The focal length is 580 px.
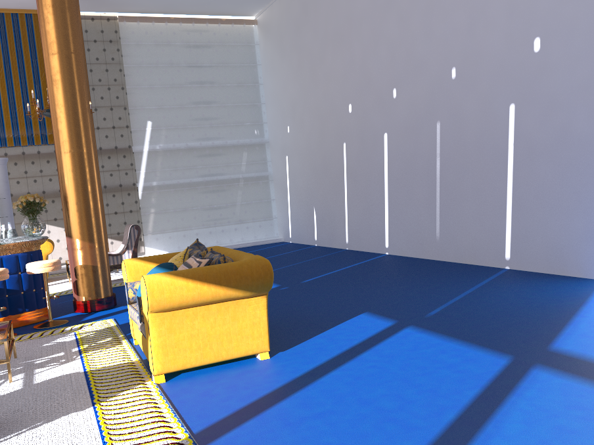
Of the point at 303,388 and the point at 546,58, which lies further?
the point at 546,58

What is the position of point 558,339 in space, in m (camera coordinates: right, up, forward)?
(2.01, -0.90, 4.45)

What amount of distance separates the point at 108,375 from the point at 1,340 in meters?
0.92

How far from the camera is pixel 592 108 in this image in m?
6.28

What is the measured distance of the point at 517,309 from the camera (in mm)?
5516

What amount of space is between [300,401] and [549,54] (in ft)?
17.0

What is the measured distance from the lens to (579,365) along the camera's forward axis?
12.6ft

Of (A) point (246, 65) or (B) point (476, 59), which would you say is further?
(A) point (246, 65)

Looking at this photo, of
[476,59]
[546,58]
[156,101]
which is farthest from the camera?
[156,101]

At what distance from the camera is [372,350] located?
15.4ft

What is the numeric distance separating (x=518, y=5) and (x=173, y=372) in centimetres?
584

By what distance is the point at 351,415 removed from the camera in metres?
3.44

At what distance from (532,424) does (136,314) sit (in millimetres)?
3382

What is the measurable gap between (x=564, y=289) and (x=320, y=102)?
7284 millimetres

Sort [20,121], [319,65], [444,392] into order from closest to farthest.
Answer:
1. [444,392]
2. [319,65]
3. [20,121]

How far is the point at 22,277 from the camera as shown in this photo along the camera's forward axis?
729 centimetres

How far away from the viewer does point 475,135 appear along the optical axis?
316 inches

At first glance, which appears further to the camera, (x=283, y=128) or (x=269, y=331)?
(x=283, y=128)

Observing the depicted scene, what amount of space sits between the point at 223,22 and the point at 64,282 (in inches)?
296

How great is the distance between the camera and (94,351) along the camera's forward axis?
558 centimetres

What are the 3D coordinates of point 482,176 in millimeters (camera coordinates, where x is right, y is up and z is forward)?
(2561, 630, 7990)

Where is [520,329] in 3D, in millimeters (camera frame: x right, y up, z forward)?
(1861, -896, 4827)

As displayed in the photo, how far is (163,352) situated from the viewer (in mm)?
4427
